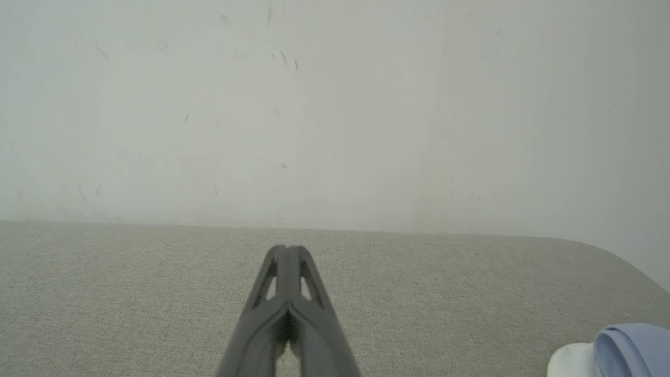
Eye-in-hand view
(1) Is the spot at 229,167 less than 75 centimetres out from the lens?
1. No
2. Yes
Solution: 2. Yes
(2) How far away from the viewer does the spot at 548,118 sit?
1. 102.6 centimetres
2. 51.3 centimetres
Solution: 2. 51.3 centimetres
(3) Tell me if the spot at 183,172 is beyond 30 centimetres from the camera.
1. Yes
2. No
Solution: 1. Yes
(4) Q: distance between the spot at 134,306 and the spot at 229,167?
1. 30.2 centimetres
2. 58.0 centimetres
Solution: 1. 30.2 centimetres
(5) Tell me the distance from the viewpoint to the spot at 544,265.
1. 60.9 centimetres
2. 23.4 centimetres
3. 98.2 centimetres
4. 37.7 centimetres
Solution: 4. 37.7 centimetres
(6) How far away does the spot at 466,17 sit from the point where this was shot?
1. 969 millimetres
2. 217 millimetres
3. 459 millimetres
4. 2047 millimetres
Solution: 3. 459 millimetres
